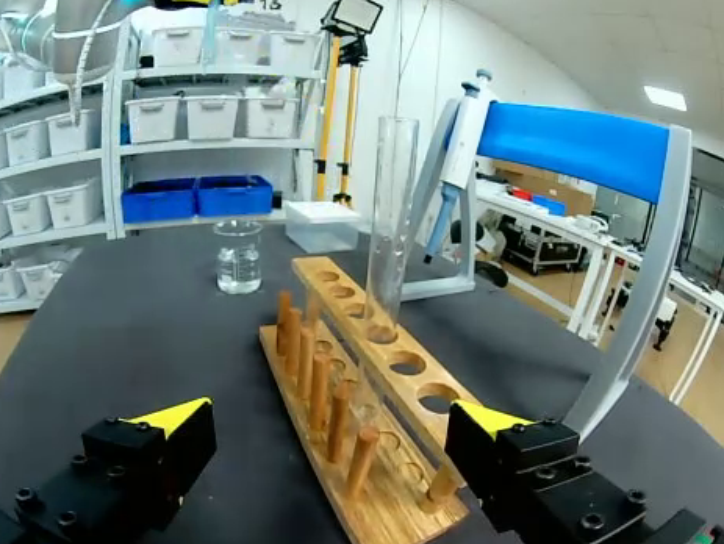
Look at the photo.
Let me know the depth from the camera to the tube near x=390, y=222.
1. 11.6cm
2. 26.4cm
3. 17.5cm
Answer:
3
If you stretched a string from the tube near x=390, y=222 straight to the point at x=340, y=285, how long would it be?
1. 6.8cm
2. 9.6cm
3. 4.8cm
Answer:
2
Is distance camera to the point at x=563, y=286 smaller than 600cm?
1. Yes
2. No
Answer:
1
